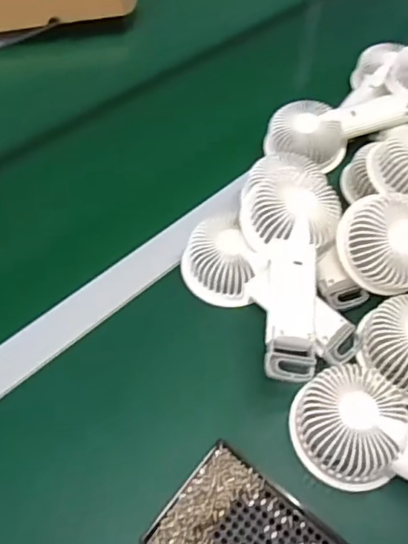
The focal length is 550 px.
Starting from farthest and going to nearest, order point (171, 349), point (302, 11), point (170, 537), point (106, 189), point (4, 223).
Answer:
1. point (302, 11)
2. point (106, 189)
3. point (4, 223)
4. point (171, 349)
5. point (170, 537)

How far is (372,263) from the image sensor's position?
0.46 m

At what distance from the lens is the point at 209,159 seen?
46.67 inches

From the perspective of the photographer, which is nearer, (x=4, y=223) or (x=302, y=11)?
(x=4, y=223)

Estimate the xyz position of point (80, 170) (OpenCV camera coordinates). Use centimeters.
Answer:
(-23.2, -19.2, 102.2)

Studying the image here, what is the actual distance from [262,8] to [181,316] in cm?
87.9

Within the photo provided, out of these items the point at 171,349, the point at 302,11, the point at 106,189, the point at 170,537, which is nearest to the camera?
the point at 170,537

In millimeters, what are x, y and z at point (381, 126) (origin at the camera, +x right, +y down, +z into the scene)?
(202, -165, 600)

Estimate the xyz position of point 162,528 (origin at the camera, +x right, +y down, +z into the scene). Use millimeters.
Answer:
(-27, 171, 388)

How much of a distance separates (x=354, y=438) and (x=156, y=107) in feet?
2.68

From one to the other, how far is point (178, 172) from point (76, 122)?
0.26 metres

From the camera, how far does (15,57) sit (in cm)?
79.8

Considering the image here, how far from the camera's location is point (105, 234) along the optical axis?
1.08 meters

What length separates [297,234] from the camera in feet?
1.53

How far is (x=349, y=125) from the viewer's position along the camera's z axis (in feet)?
1.94

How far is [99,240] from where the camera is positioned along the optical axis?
3.542ft

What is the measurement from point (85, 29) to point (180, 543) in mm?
697

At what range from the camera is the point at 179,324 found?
0.51 metres

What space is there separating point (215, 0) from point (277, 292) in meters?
0.79

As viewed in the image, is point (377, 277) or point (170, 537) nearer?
point (170, 537)

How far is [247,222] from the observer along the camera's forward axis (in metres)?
0.49

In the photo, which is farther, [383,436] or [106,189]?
[106,189]

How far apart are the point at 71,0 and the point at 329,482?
695 mm
